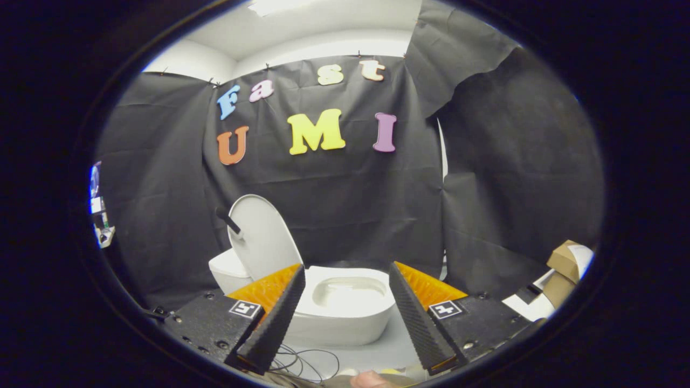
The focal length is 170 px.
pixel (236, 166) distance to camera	45.9 in
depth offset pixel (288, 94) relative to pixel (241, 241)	23.7 in
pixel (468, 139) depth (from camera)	25.4 in
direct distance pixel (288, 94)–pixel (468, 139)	50.5 in
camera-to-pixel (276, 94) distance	42.1 in
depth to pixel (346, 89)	41.5 in
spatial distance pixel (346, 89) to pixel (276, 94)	22.5 in
